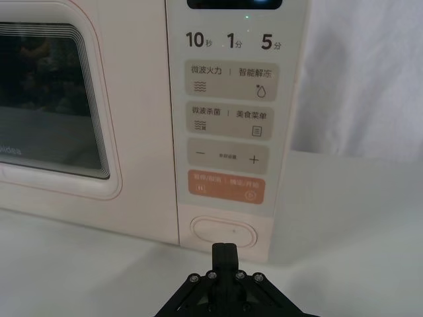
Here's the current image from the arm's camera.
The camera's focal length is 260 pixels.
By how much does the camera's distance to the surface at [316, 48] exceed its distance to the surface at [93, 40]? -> approximately 272 mm
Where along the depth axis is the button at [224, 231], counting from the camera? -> approximately 220 mm
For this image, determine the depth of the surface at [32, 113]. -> approximately 219 mm
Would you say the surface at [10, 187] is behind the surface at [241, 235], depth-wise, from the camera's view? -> yep
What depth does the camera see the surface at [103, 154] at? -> approximately 219 mm
